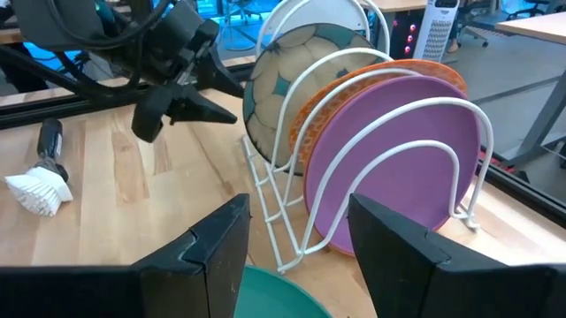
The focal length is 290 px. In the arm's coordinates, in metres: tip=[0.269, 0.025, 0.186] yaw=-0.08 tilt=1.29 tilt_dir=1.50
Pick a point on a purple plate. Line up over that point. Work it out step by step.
Purple plate: pixel (402, 155)
Spot straight below the gripper: below the picture
Offset right in the picture ≈ 0.108 m
Offset up in the picture ≈ 0.158 m
Picture right, in the arm's axes = (cos(yaw), sin(yaw)) = (cos(-0.08), sin(-0.08)) = (0.997, -0.080)
Picture up, in the arm's axes = (-sin(yaw), cos(yaw)) = (0.080, 0.997)
Move = offset right × picture right + offset up × picture up = 0.108 × (0.997, -0.080) + 0.158 × (0.080, 0.997) = (0.120, 0.149) m
Goal = tip + move = (0.269, 0.025) + (0.120, 0.149) = (0.389, 0.174) m
Distance to move = √(0.120² + 0.149²) = 0.191 m
Already lined up (within 0.02 m)? 0.191 ≥ 0.02, so no
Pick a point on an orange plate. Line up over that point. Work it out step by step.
Orange plate: pixel (355, 93)
Spot straight below the gripper: below the picture
Offset right in the picture ≈ 0.055 m
Offset up in the picture ≈ 0.174 m
Picture right, in the arm's axes = (cos(yaw), sin(yaw)) = (cos(-0.08), sin(-0.08)) = (0.997, -0.080)
Picture up, in the arm's axes = (-sin(yaw), cos(yaw)) = (0.080, 0.997)
Move = offset right × picture right + offset up × picture up = 0.055 × (0.997, -0.080) + 0.174 × (0.080, 0.997) = (0.069, 0.169) m
Goal = tip + move = (0.269, 0.025) + (0.069, 0.169) = (0.338, 0.194) m
Distance to move = √(0.069² + 0.169²) = 0.183 m
Already lined up (within 0.02 m)? 0.183 ≥ 0.02, so no
